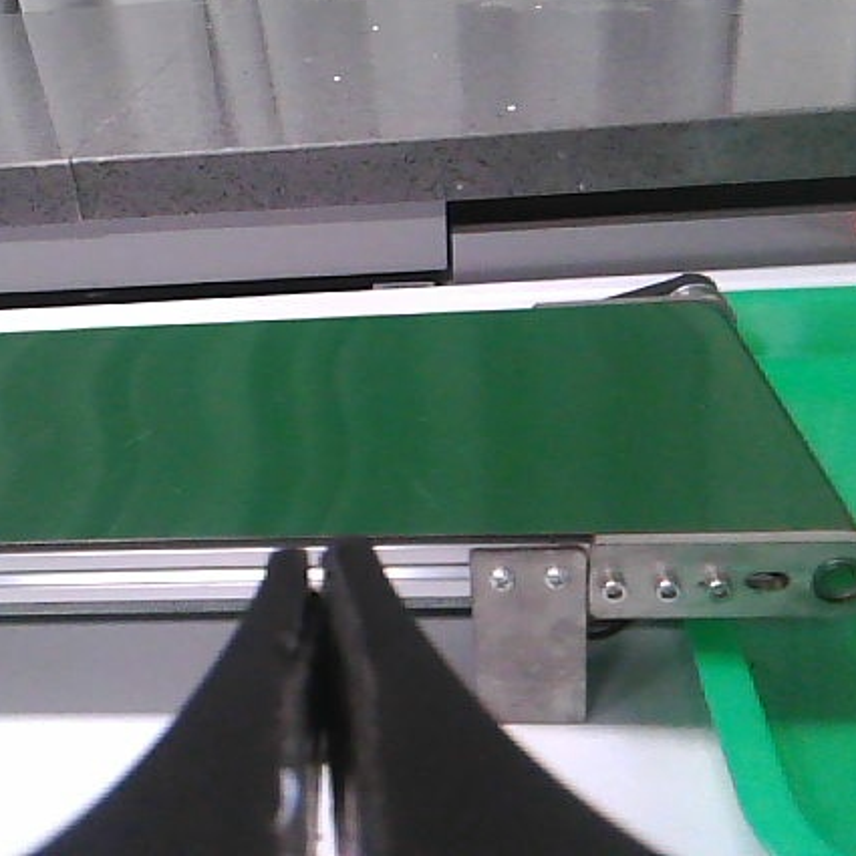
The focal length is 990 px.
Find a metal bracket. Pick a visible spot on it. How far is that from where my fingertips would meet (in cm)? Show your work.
Where the fingertips would meet: pixel (337, 621), depth ≈ 11.7 cm
Metal bracket: pixel (530, 625), depth ≈ 30.0 cm
Ahead = object depth - fingertip depth = 30.0 - 11.7 = 18.3 cm
Right of the fingertips ≈ 6.3 cm
Down from the fingertips ≈ 5.1 cm
Straight-line distance = √(ahead² + right² + down²) = √(18.3² + 6.3² + 5.1²) = 20.0 cm
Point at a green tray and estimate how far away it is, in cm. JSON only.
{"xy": [812, 746], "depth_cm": 29.9}
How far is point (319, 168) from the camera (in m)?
0.578
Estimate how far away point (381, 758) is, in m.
0.072
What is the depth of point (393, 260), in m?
0.617
